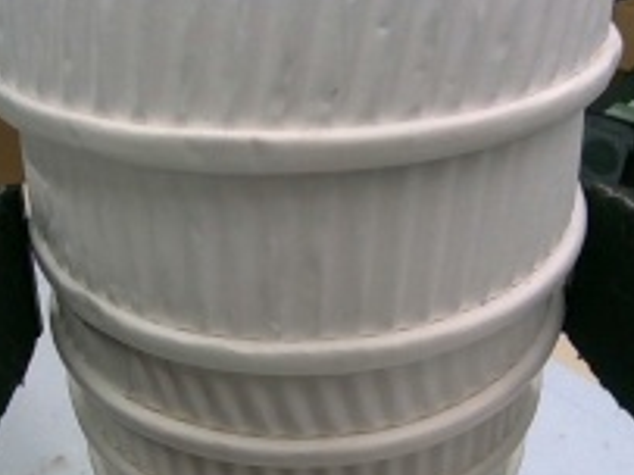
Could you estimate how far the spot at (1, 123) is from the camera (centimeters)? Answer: 190.2 cm
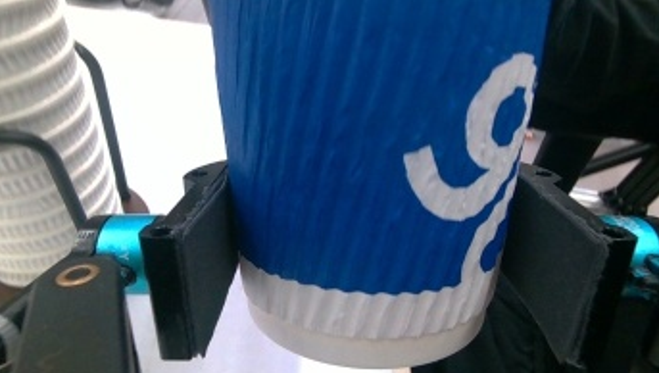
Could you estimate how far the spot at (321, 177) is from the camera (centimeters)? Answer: 7.1 cm
